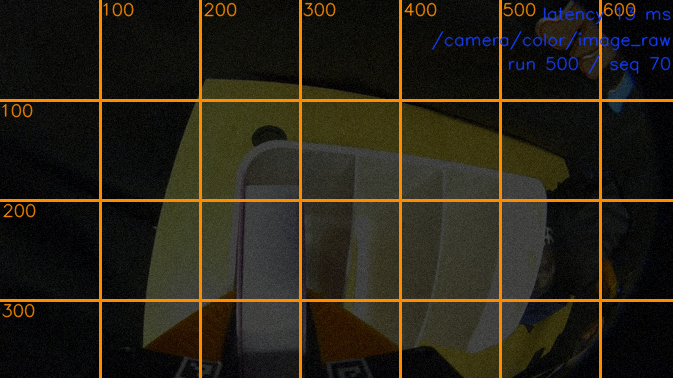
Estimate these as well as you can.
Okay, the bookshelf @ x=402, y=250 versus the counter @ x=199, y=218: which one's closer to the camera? the bookshelf
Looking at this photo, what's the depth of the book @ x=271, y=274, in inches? 4.7in
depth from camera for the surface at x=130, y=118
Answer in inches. 12.1in
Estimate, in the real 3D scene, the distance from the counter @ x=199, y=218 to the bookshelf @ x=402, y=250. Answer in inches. 10.1in
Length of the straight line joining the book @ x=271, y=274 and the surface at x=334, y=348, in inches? 2.1in
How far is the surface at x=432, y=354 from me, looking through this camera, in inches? 2.9in
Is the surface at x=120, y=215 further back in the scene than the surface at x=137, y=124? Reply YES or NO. YES
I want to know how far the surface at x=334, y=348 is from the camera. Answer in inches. 3.4in
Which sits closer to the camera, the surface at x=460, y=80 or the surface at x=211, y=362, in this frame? the surface at x=211, y=362
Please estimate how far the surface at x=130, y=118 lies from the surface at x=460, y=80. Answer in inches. 22.3in
